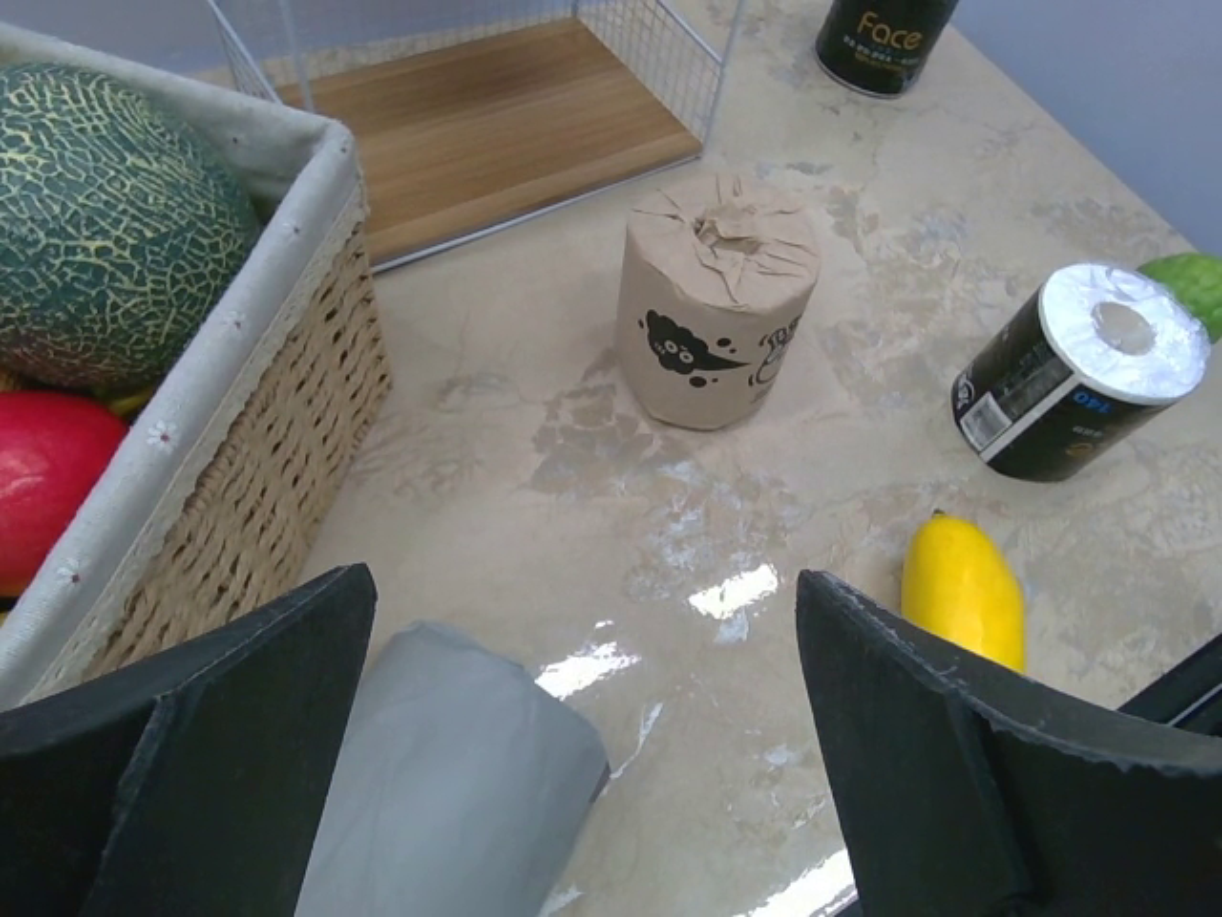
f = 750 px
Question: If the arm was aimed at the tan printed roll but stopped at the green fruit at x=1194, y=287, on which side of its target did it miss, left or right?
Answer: right

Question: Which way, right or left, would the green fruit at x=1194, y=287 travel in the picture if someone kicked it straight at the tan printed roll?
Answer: left

